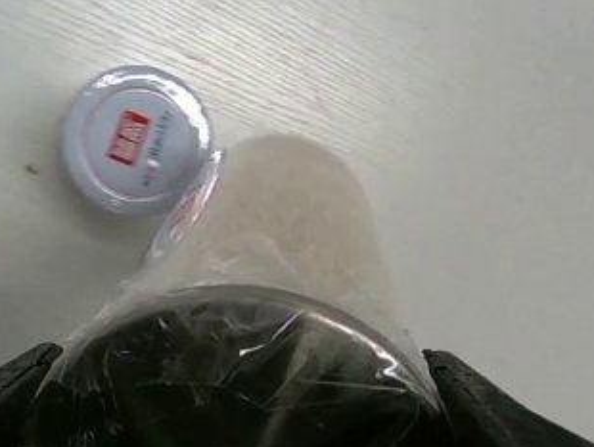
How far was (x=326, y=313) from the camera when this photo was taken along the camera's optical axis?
0.104 m

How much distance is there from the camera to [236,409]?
0.104 metres

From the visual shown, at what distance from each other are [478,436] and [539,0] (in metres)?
0.401

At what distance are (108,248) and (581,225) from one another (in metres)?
0.292

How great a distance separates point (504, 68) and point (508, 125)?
3.3 centimetres

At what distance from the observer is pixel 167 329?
0.104 meters

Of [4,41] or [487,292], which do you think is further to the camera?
[487,292]

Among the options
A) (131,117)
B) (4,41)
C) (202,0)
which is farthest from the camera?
(202,0)

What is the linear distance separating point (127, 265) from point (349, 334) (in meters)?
0.315

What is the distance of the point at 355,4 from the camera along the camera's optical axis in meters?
0.422

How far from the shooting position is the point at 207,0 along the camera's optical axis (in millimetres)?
400

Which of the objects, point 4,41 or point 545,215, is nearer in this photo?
point 4,41

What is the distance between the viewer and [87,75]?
387 millimetres

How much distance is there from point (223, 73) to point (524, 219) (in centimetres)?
20.4

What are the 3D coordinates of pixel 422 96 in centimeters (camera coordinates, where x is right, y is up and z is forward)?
(7.1, 7.2, 44.0)

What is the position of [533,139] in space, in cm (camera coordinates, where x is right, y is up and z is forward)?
(14.2, 5.0, 46.3)

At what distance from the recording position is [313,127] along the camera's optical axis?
42.3 centimetres

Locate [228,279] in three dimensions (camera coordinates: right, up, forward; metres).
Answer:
(-0.010, -0.008, 0.111)

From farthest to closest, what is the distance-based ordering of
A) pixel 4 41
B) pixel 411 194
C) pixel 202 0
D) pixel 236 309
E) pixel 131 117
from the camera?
pixel 411 194, pixel 202 0, pixel 4 41, pixel 131 117, pixel 236 309

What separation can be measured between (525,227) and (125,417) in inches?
15.77

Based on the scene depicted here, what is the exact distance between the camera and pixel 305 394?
0.104 meters

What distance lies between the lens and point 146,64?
0.395 meters

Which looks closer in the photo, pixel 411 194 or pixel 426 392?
pixel 426 392
